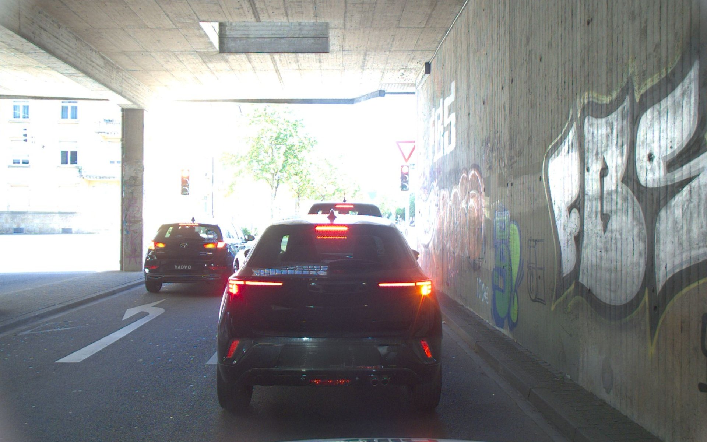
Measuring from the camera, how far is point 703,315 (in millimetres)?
3626

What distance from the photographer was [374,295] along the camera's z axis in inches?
167

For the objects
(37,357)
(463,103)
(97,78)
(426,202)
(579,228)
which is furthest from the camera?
(426,202)

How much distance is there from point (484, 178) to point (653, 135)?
15.3 ft

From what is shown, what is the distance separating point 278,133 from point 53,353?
4959 cm

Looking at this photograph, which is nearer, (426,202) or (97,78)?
(97,78)

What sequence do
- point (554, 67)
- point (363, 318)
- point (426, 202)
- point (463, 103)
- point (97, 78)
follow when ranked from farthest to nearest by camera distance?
point (426, 202), point (97, 78), point (463, 103), point (554, 67), point (363, 318)

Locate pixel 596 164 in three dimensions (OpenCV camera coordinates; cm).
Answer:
(203, -43, 509)

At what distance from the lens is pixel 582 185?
5353mm

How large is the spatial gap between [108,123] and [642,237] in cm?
4757

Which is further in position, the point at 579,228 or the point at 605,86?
the point at 579,228

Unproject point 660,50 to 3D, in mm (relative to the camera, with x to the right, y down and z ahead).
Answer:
(2076, -1097, 4095)

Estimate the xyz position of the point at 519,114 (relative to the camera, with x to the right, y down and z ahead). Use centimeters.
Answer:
(193, -118, 718)

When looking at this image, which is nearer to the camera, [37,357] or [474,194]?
[37,357]

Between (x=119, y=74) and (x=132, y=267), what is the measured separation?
4.71m

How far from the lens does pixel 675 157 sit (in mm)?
3935

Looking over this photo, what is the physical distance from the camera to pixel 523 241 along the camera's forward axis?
700 centimetres

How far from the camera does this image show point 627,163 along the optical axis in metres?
4.57

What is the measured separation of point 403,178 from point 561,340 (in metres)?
13.9

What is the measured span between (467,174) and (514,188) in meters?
2.70

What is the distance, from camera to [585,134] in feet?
17.4

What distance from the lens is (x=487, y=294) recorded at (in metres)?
8.65

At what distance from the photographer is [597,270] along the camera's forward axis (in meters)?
5.05
